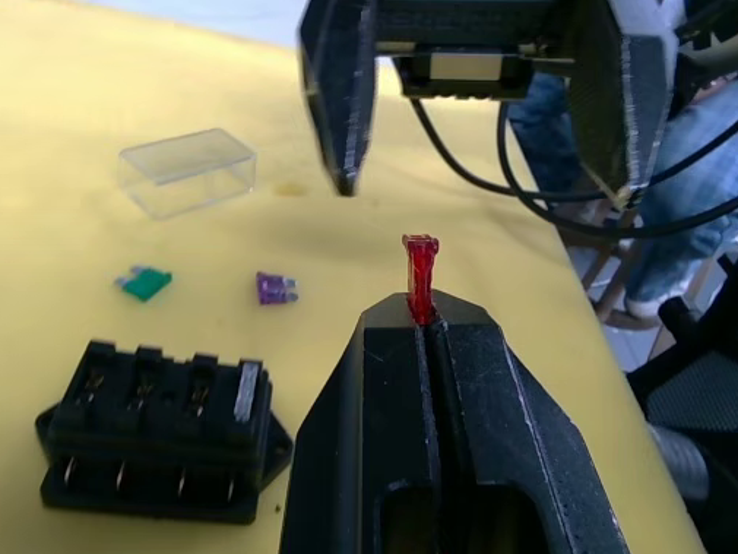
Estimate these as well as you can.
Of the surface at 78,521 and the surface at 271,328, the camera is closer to the surface at 78,521.
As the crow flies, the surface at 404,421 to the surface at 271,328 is 19 cm.
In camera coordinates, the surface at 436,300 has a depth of 9 cm.
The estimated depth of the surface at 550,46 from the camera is 14 cm.
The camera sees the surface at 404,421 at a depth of 6 cm.
